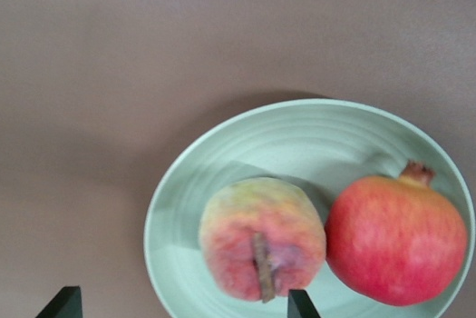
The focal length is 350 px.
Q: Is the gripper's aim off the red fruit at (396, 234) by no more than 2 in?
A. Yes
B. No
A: B. No
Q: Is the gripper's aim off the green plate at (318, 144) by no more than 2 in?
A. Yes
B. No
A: B. No
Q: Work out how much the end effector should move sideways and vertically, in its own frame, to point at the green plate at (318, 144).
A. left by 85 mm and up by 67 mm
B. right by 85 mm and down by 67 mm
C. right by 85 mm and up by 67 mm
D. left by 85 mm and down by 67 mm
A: C. right by 85 mm and up by 67 mm
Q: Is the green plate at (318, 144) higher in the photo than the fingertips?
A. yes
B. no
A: A. yes
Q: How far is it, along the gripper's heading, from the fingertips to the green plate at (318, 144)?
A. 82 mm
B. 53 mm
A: A. 82 mm
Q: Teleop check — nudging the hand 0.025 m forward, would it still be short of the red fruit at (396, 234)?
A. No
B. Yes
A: B. Yes
